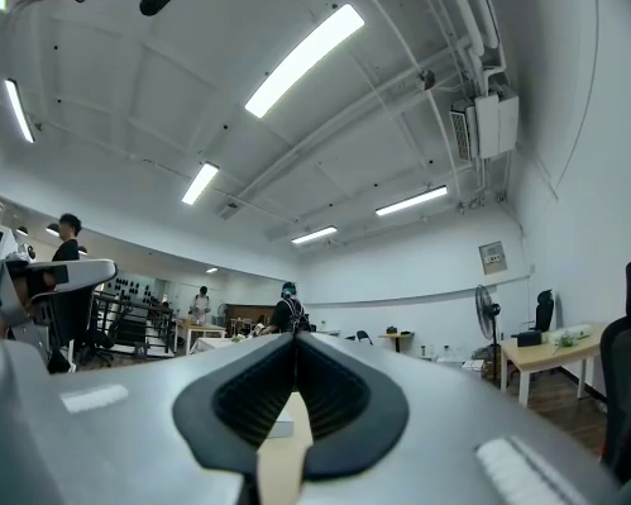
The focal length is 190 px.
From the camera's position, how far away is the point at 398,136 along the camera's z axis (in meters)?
2.435

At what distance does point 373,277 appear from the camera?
4765 mm

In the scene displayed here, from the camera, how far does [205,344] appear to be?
190.0cm

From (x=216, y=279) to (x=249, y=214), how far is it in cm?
315.2

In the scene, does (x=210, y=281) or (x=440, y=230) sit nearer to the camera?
(x=440, y=230)

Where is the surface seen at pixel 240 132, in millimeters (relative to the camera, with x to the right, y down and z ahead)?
(-1117, -1839, 2447)

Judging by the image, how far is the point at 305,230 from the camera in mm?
5149

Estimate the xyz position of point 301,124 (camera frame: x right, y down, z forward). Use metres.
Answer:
(-0.167, -1.814, 2.368)

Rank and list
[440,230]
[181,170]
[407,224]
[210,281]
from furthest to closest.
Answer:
[210,281], [407,224], [440,230], [181,170]

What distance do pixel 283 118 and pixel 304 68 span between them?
4.260 feet

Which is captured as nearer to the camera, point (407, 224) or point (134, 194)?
point (134, 194)

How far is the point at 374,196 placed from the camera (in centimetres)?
383.9

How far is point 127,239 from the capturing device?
2.660 meters

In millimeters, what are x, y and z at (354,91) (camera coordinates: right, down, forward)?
(530, -1952, 1884)

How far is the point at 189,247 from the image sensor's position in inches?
145.26

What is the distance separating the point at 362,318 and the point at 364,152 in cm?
390.2

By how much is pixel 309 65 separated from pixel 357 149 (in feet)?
5.954

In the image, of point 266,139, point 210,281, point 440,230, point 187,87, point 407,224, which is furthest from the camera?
point 210,281

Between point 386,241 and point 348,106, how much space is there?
339.7 centimetres

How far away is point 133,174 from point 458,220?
7.045 meters

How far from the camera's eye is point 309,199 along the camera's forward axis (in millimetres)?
3978

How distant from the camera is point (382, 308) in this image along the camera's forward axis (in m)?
4.571

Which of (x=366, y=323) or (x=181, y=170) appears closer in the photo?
(x=181, y=170)
